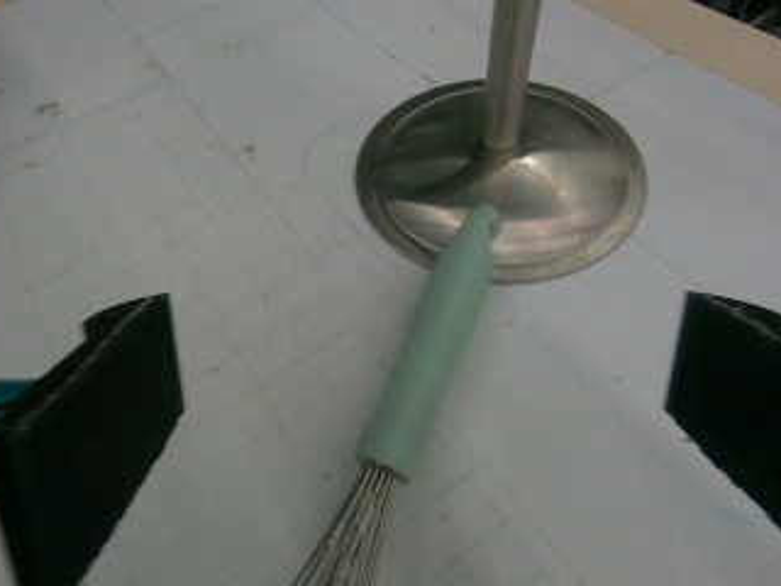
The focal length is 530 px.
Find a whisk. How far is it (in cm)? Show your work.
Location: (342, 560)
Endpoints: (383, 391), (434, 414)
Apparent size = sqrt((434 - 383)^2 + (414 - 391)^2) = 56 px
True size ≈ 2.0 cm
Distance = focal length * true size / apparent size = 530 * 2.0 / 56 = 18.9 cm
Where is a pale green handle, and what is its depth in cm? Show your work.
Location: (447, 311)
Endpoints: (410, 327), (459, 348)
Apparent size = sqrt((459 - 410)^2 + (348 - 327)^2) = 53 px
True size ≈ 2.0 cm
Distance = focal length * true size / apparent size = 530 * 2.0 / 53 = 20.0 cm
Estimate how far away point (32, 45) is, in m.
0.398
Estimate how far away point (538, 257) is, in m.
0.242
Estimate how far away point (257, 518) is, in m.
0.192
